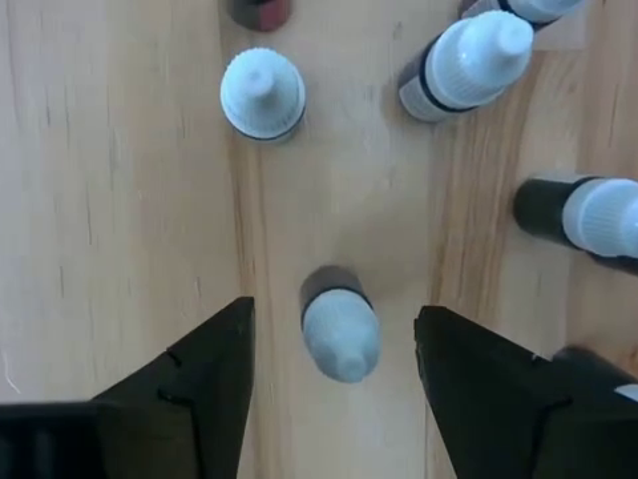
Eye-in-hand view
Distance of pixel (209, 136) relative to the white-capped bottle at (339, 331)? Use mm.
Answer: 66 mm
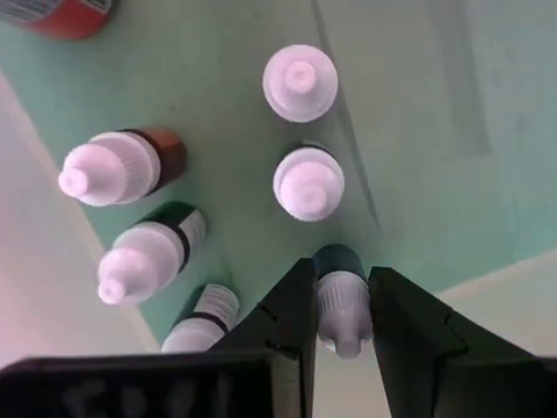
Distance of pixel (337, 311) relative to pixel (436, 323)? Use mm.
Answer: 29 mm
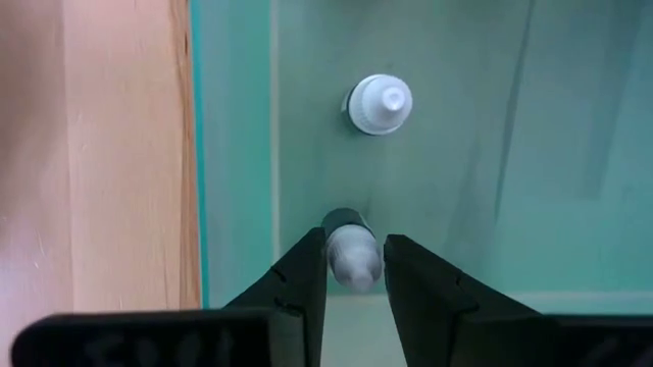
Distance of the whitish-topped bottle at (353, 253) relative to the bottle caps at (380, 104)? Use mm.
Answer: 45 mm
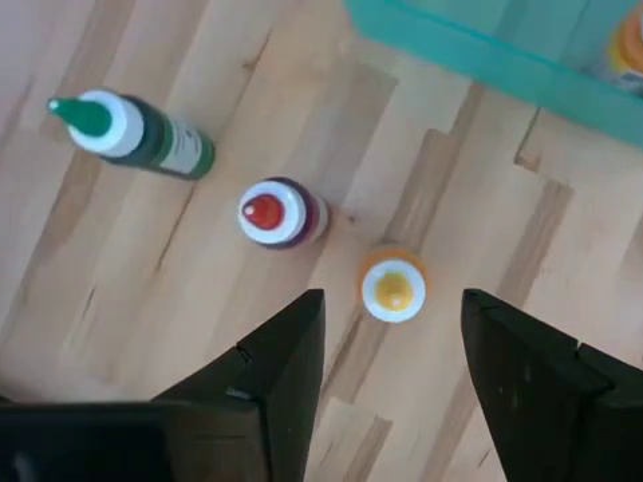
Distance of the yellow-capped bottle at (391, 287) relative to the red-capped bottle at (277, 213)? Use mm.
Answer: 56 mm
